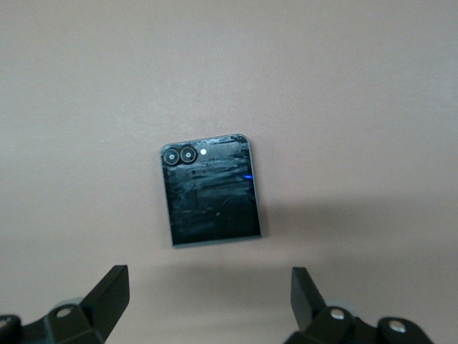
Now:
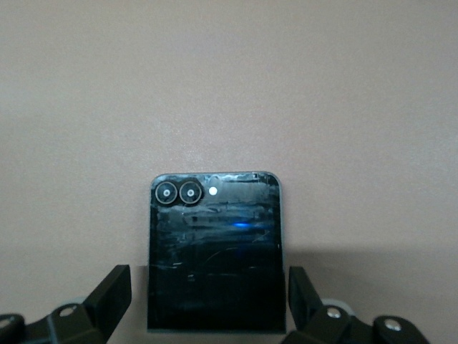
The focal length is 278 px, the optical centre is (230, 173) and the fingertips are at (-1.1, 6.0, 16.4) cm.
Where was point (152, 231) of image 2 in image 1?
[166, 184]
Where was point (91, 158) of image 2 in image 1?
[112, 139]
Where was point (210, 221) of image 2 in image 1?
[204, 172]
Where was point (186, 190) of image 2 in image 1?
[185, 153]
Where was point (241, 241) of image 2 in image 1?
[226, 183]
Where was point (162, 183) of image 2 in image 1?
[168, 151]
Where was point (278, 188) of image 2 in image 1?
[247, 144]
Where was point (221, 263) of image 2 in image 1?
[214, 199]
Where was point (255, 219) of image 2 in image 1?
[234, 167]
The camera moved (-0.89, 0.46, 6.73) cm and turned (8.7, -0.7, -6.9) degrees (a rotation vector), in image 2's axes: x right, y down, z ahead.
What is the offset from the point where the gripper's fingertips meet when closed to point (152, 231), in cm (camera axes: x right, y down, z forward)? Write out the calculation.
In image 1: (166, 184)
Lens distortion: small
Corrected for the turn = (166, 184) rotated by (-8.7, 0.7, 6.9) degrees = (165, 219)
Disparity in x = 165 - 152 = 13 px
Pixels from centre = 165 - 230 = -65 px
Depth = (focal length * move right - pixels from centre * move ahead) / disparity = (278 * (-0.89) - (-65) * 6.73) / 13 = (-247.42 - (-437.45)) / 13 = 190.03 / 13 = 14.6 cm
Right of the camera = (x - centre x) * depth / focal length = (152 - 230) * 14.6 / 278 = -4.1 cm
Down from the camera = (y - centre y) * depth / focal length = (231 - 173) * 14.6 / 278 = 3.0 cm
Offset = (right, down, depth) - fingertips = (-4.1, 3.0, 14.6) - (-1.1, 6.0, 16.4) = (-3.0, -3.0, -1.8) cm
Between the fingers? no
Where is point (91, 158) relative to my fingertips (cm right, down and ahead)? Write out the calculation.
In image 1: (112, 139)
Lens distortion: small
Corrected for the turn = (112, 139) rotated by (-8.7, 0.7, 6.9) degrees = (120, 168)
Disparity in x = 120 - 91 = 29 px
Pixels from centre = 120 - 230 = -110 px
Depth = (focal length * move right - pixels from centre * move ahead) / disparity = (278 * (-0.89) - (-110) * 6.73) / 29 = (-247.42 - (-740.3)) / 29 = 492.88 / 29 = 17.0 cm
Right of the camera = (x - centre x) * depth / focal length = (91 - 230) * 17.0 / 278 = -8.5 cm
Down from the camera = (y - centre y) * depth / focal length = (158 - 173) * 17.0 / 278 = -0.9 cm
Offset = (right, down, depth) - fingertips = (-8.5, -0.9, 17.0) - (-1.1, 6.0, 16.4) = (-7.4, -6.9, 0.6) cm
Between the fingers? no
